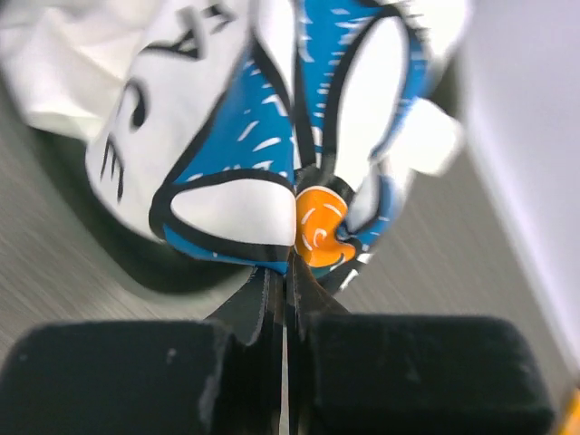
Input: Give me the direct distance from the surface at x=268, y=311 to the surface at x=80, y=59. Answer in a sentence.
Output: I get 23.3 cm.
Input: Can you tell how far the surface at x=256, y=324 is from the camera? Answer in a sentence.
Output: Its depth is about 7.7 cm.
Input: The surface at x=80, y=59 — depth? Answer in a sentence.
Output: It's roughly 23.0 cm from the lens.
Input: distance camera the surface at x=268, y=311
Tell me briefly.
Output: Somewhere near 8.6 cm.
